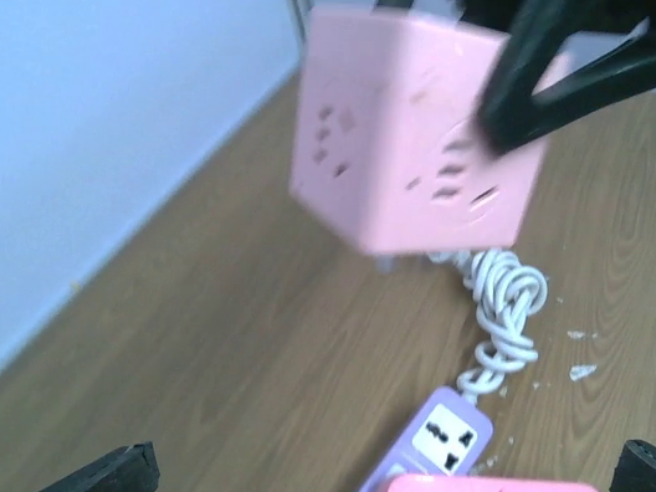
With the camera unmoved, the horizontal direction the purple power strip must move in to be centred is left.
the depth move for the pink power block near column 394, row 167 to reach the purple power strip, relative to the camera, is farther
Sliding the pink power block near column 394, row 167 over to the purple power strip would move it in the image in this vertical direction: down.
